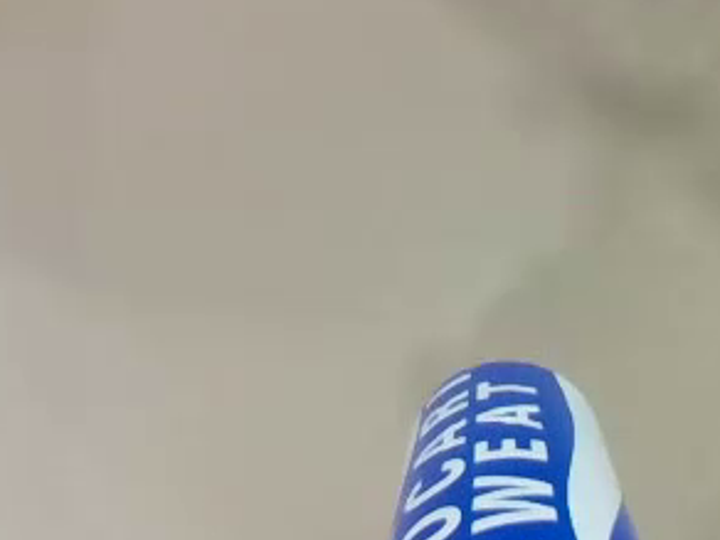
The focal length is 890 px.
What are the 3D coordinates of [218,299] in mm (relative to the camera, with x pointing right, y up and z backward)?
(-61, -12, -377)

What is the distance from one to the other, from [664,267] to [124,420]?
9.47 inches

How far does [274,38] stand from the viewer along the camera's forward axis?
375 mm

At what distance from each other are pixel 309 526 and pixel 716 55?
26.0 centimetres

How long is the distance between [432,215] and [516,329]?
57 millimetres

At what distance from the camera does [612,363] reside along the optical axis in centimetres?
34.3

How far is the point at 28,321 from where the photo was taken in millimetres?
396

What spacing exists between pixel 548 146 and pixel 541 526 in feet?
0.795

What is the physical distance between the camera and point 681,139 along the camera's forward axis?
13.37 inches

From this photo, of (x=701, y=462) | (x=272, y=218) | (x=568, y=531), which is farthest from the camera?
(x=272, y=218)

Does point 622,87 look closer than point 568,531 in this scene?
No

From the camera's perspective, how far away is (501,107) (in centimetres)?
35.5

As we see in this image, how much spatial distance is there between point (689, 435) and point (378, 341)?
13.2 centimetres

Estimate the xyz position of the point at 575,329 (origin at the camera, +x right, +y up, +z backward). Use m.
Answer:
(0.085, -0.023, -0.346)

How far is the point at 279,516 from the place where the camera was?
14.56 inches

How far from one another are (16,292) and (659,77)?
0.299 metres

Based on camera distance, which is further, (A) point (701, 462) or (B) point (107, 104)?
(B) point (107, 104)

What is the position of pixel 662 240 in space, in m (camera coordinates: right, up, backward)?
(0.119, 0.013, -0.340)

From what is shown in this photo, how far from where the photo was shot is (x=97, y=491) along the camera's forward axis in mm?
388

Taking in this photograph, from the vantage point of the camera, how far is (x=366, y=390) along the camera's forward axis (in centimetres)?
36.3

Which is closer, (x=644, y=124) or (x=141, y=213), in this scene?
(x=644, y=124)

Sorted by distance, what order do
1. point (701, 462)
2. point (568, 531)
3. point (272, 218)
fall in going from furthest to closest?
point (272, 218) > point (701, 462) > point (568, 531)

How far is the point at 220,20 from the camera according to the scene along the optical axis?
381 millimetres
